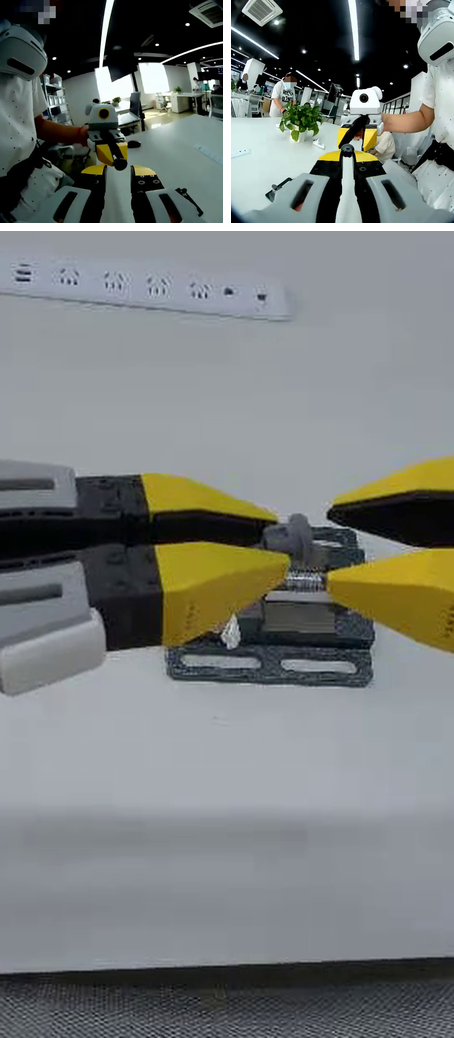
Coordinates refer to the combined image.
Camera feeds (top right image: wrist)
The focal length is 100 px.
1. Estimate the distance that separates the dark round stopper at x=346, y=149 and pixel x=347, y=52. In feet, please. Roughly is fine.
~11 ft
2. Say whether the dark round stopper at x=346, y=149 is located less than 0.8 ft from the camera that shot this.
yes
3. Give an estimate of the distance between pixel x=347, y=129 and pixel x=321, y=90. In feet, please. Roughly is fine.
~20 ft
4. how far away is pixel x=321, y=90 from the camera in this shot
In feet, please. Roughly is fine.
~19 ft
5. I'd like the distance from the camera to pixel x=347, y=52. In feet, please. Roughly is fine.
~9 ft
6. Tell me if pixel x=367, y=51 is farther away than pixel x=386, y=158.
yes
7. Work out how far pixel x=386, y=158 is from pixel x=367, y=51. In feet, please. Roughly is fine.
~9 ft
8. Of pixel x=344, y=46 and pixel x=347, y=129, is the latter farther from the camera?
no
